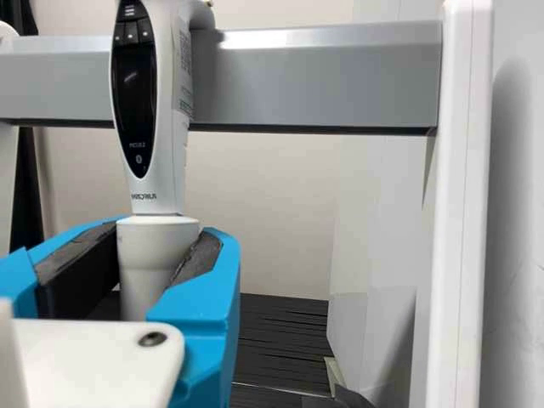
Which is the more distant of point (96, 230) and point (40, 63)?
Point (40, 63).
dist point (71, 195) to point (444, 104)? (Unit: mm)
1039 mm.
For this image, is point (241, 43) less than 400 mm away from the camera? Return a boolean.
True
